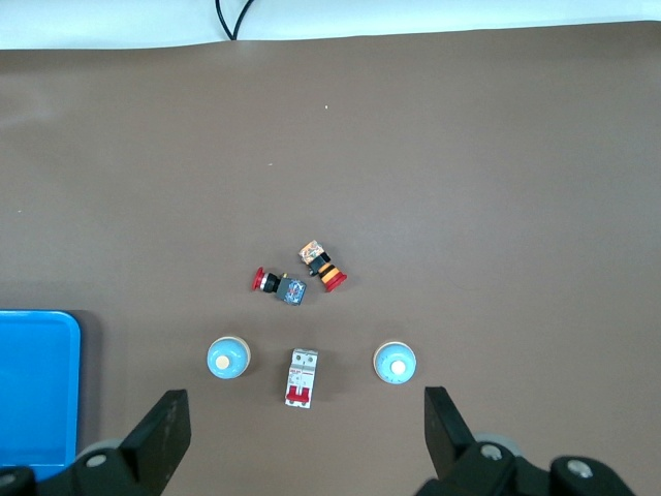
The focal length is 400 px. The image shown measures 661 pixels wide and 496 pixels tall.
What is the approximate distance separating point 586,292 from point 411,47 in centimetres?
48.1

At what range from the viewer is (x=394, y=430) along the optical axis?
617 millimetres

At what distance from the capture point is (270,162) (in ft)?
2.081

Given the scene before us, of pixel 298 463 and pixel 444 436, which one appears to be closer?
pixel 444 436

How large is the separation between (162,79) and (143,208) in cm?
21.2

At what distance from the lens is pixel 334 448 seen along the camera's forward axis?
0.615 meters

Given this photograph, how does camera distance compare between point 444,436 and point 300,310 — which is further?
point 300,310

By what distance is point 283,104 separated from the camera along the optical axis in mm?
639

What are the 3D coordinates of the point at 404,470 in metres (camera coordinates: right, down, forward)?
(0.111, 0.342, 0.614)

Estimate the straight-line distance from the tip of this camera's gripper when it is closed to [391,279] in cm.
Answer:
47.5

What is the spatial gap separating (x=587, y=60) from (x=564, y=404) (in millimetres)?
552

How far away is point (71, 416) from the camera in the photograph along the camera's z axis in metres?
0.585

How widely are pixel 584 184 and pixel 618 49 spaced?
230 mm

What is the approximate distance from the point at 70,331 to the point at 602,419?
0.823 metres

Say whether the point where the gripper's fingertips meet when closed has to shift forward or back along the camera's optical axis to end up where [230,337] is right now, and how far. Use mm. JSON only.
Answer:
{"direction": "forward", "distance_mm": 442}

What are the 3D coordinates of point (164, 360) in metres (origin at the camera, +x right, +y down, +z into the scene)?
(-0.262, 0.172, 0.620)

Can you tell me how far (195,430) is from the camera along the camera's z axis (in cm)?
61.6

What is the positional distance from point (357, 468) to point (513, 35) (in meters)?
0.734

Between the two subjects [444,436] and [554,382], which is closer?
[444,436]

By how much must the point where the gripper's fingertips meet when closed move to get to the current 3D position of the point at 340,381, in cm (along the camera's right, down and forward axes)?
(2.2, 14.6, 45.6)

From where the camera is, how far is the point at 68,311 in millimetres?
623

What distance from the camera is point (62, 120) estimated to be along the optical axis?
25.11 inches

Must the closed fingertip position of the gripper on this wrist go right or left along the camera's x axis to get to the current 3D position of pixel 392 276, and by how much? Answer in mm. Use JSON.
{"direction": "right", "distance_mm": 105}

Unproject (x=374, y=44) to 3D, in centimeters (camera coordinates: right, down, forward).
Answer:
(6.7, -33.1, 64.4)

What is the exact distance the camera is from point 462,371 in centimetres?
62.1
